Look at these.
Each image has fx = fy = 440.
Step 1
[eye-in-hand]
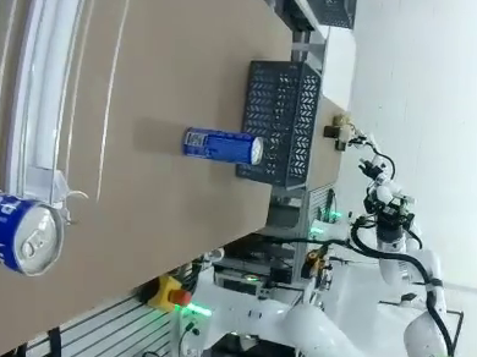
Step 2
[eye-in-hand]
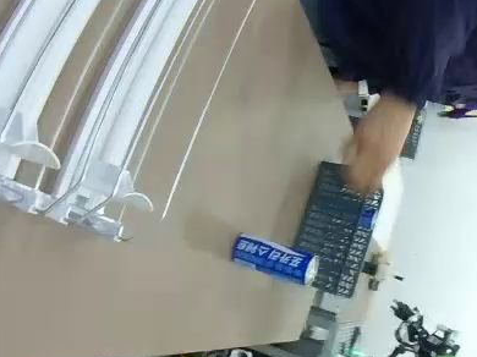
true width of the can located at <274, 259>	5.1 cm.
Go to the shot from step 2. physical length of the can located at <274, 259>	13.8 cm.
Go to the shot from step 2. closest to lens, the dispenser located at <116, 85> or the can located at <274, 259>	The dispenser.
